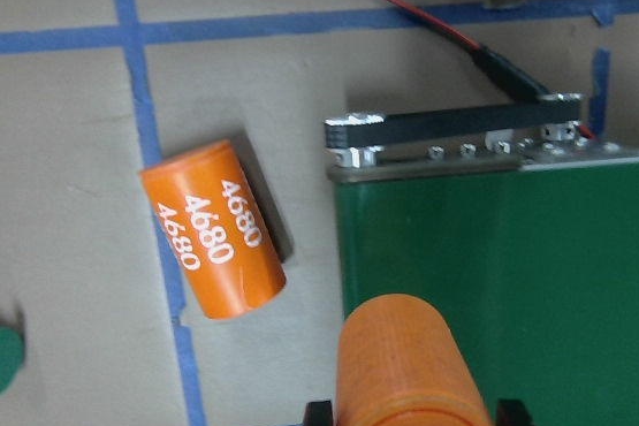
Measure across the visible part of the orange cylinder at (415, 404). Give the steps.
Real size ≈ 4.0 cm
Opposite edges: (336, 404), (482, 404)
Size in the image = 482 - 336 = 146 px
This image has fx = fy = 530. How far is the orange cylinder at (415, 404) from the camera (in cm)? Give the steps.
Depth = focal length × real size / size in the image = 530 × 4.0 / 146 = 14.5 cm
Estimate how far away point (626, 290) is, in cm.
25.2
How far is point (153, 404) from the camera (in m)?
0.31
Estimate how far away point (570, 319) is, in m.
0.25
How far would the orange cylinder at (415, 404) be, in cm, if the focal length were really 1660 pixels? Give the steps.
Depth = focal length × real size / size in the image = 1660 × 4.0 / 146 = 45.5 cm
